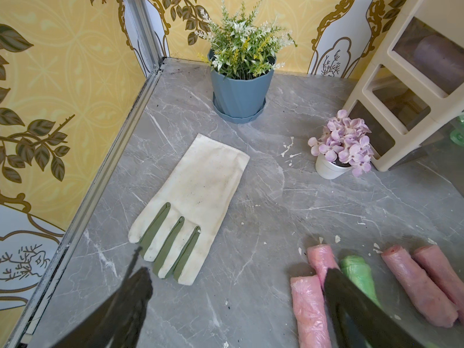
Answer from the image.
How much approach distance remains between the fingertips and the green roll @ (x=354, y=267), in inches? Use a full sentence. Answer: Along the tool axis, the green roll @ (x=354, y=267) sits beyond the tool tip by 5in.
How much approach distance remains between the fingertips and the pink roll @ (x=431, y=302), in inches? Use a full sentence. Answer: Along the tool axis, the pink roll @ (x=431, y=302) sits beyond the tool tip by 4in.
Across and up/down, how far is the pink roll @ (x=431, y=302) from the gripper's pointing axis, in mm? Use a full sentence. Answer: To center the pink roll @ (x=431, y=302) on the tool axis, the gripper moves 278mm right and 195mm down.
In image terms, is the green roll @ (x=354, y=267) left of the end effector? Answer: No.
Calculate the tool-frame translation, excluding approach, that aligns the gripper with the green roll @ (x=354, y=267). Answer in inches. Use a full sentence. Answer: The sideways and vertical offset from the gripper's axis to the green roll @ (x=354, y=267) is 7in right and 7in down.
